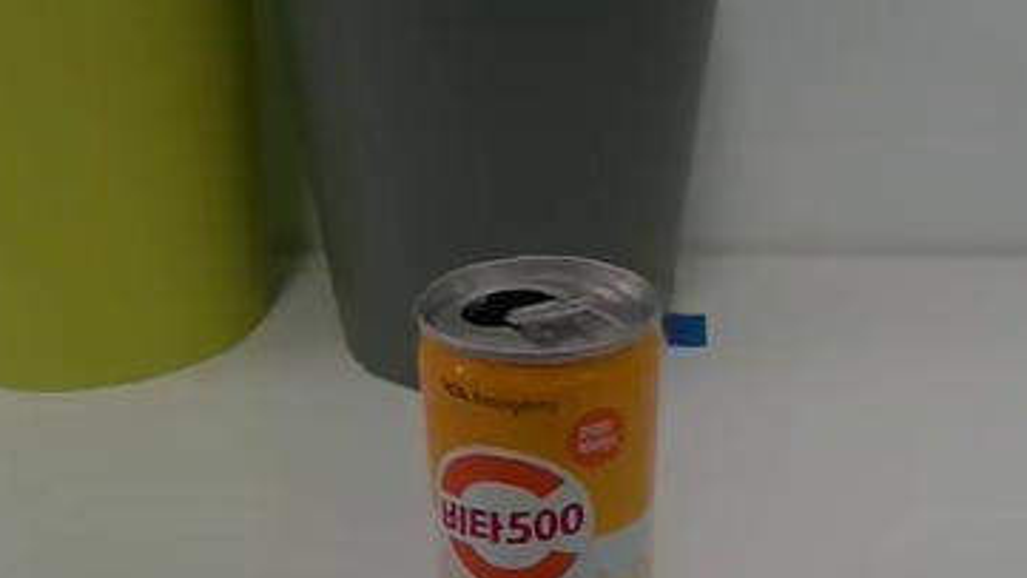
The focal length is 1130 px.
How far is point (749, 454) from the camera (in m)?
0.445
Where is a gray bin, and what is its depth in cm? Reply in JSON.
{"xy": [490, 66], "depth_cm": 40.4}
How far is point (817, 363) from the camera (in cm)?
51.5
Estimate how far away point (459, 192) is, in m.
0.434
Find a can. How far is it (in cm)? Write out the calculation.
Location: (536, 536)
Opposite edges: (442, 538), (650, 538)
Apparent span = 650 − 442 = 208 px
True span ≈ 4.6 cm
Depth = focal length × true span ÷ apparent span = 1130 × 4.6 ÷ 208 = 25.0 cm
